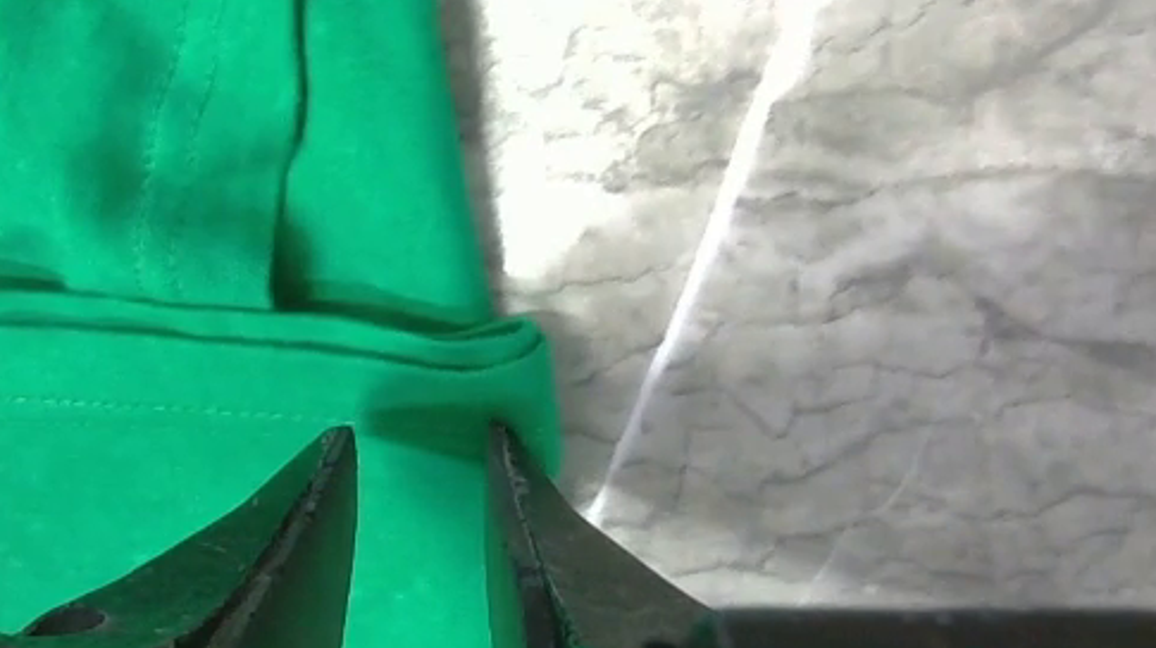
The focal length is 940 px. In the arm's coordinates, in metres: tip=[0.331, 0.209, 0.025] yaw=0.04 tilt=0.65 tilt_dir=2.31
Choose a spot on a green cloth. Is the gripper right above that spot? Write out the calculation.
Green cloth: pixel (67, 208)
Going straight down, the gripper lands at: (433, 437)
Gap right in the image ≈ -0.055 m
Gap up in the image ≈ 0.036 m
Image right, in the arm's axes = (cos(yaw), sin(yaw)) = (cos(0.04), sin(0.04)) = (0.999, 0.040)
Image up, in the arm's axes = (-sin(yaw), cos(yaw)) = (-0.040, 0.999)
Move = gap right · image right + gap up · image up = -0.055 · (0.999, 0.040) + 0.036 · (-0.040, 0.999) = (-0.056, 0.034) m
Target = tip + move = (0.331, 0.209) + (-0.056, 0.034) = (0.275, 0.243) m
Length of the move = √((-0.056)² + 0.034²) = 0.066 m
Lined up (within 0.02 m)? 0.066 ≥ 0.02, so no
